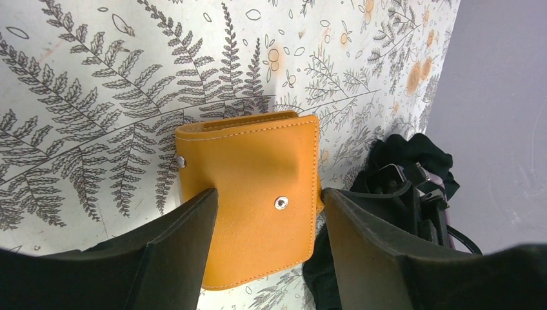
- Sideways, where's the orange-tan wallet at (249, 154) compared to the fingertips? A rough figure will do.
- Left by 1 centimeter.
